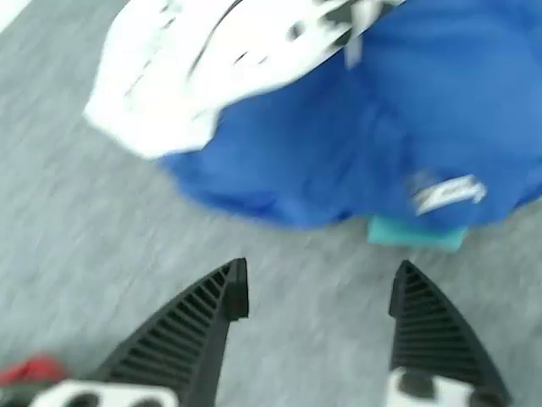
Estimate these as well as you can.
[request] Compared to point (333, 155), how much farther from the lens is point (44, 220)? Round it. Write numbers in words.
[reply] six centimetres
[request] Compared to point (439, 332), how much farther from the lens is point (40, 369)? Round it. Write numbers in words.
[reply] nineteen centimetres
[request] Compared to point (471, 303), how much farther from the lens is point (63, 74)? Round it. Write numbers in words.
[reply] eight centimetres
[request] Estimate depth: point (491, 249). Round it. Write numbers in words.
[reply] twenty-three centimetres
